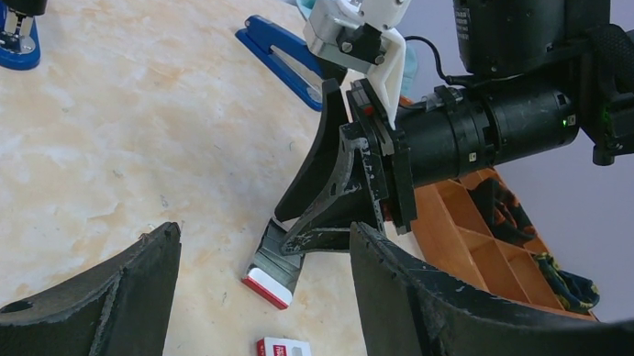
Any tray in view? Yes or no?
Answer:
Yes
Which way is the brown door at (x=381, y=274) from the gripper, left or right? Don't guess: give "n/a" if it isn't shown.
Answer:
n/a
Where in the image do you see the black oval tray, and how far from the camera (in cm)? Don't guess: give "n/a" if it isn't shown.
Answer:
n/a
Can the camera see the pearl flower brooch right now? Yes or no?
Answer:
No
